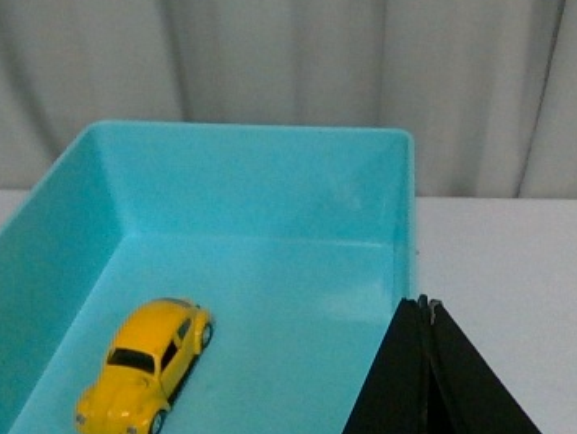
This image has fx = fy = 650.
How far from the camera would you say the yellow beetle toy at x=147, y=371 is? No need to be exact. 38 cm
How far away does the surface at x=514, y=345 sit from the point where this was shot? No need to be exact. 43 cm
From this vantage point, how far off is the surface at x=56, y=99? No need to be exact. 55 cm
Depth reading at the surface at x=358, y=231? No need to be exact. 51 cm
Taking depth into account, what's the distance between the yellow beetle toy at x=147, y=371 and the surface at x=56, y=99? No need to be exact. 27 cm
